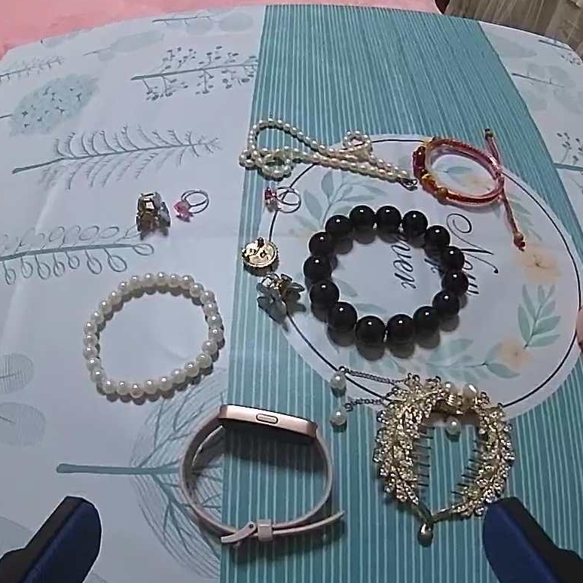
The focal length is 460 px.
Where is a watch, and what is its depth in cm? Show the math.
Pixel: (231, 415)
Edges: (242, 406), (270, 539)
Apparent size = √((270 − 242)² + (539 − 406)²) = 136 px
Real size ≈ 5.8 cm
Distance from the camera = focal length × real size ÷ apparent size = 460 × 5.8 ÷ 136 = 19.6 cm
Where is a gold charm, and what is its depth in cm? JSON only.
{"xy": [260, 255], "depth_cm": 25.0}
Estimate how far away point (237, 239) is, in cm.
25.9
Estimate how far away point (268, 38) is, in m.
0.350
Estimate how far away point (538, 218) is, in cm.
27.3
